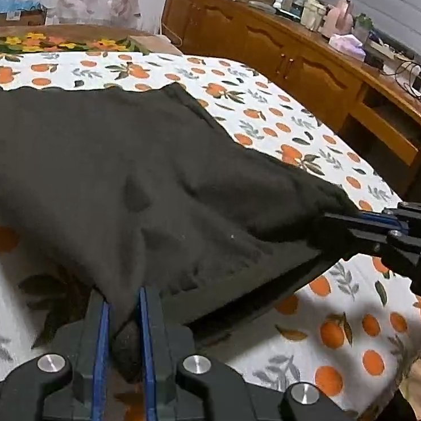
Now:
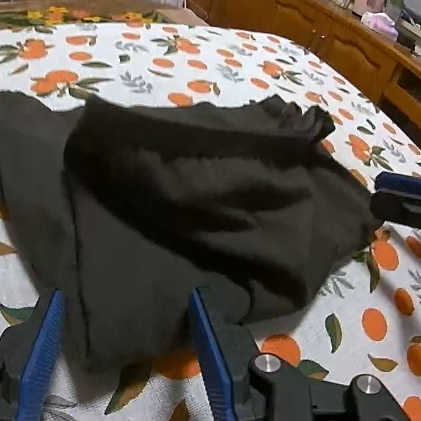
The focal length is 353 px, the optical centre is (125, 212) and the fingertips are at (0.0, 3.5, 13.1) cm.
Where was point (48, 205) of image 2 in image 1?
[8, 197]
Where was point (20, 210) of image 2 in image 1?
out of view
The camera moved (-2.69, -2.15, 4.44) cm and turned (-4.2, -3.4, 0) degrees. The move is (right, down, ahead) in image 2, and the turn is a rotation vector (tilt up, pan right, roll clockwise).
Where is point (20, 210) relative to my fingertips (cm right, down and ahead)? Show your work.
Match in image 1: out of view, so can't triangulate
Depth by eye ≈ 15.2 cm
Right of the camera ≈ -4.7 cm
Down from the camera ≈ -0.1 cm
Offset = (right, down, depth) − fingertips = (-4.7, -0.1, 15.2) − (0.0, 3.5, 13.1) = (-4.7, -3.6, 2.1) cm
Between the fingers? no
